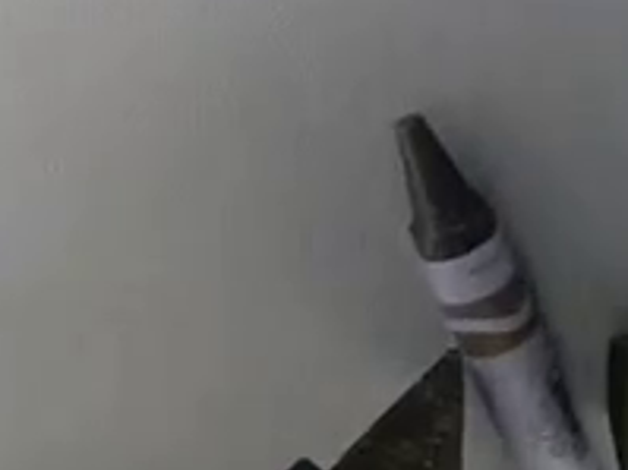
depth reading for the grey crayon at (462, 269) (metres): 0.095
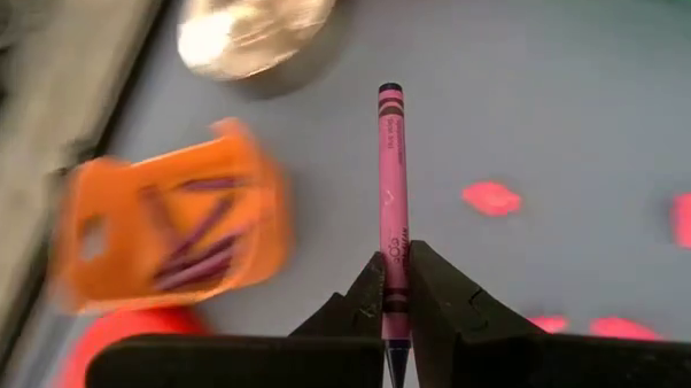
depth reading for the pink-purple crayon at (390, 206) (metres): 0.102
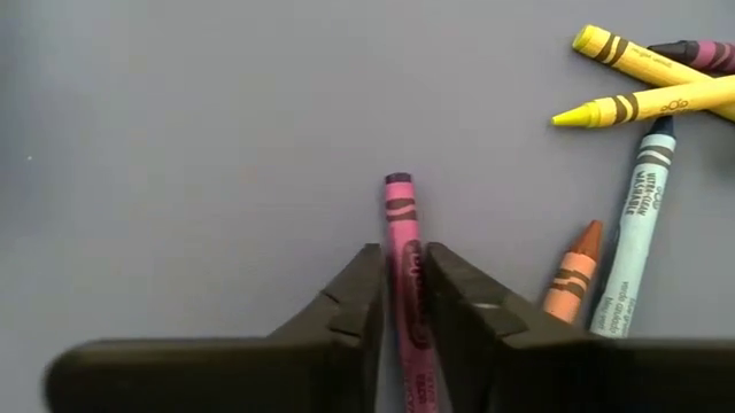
depth reading for point (126, 49) (metres): 0.118
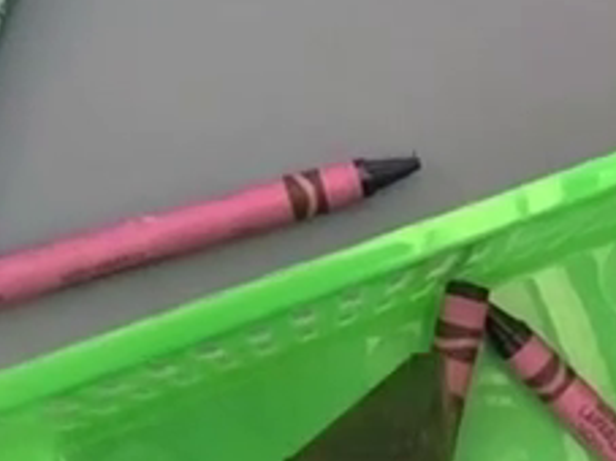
depth reading for the pink crayon at (565, 410) (metres): 0.159
